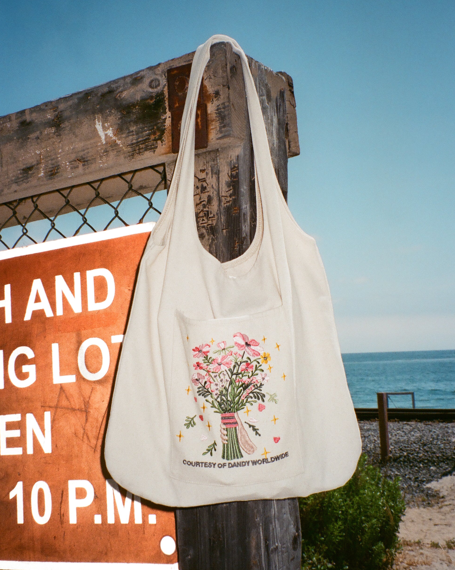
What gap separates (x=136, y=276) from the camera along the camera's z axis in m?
1.06

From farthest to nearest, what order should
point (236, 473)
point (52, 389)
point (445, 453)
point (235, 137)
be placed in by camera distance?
point (445, 453) > point (52, 389) > point (235, 137) > point (236, 473)

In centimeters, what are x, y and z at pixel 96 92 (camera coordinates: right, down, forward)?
(-34, -50, 110)

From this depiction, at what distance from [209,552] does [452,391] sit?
185 feet

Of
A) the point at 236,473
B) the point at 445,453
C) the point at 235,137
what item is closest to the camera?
the point at 236,473

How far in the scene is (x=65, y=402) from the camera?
109 cm

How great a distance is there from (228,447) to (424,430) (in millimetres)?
10492

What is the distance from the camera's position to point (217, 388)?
0.82m

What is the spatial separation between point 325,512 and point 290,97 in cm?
466

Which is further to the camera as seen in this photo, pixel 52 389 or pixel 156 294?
pixel 52 389

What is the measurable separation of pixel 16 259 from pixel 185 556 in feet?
2.91

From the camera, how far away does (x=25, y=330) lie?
1162mm

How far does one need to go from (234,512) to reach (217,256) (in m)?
0.55

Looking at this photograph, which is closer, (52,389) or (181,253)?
(181,253)

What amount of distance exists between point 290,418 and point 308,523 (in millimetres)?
4522

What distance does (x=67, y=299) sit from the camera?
3.66 feet

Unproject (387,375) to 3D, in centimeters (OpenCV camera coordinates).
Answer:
(2795, 1578, 7480)

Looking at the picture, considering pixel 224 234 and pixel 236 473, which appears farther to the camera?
pixel 224 234

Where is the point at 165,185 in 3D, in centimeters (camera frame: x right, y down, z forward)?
(-15, -25, 106)

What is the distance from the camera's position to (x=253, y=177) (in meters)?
0.99

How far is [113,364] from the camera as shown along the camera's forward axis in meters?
1.04

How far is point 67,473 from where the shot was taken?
107 cm

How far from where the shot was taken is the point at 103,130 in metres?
1.09
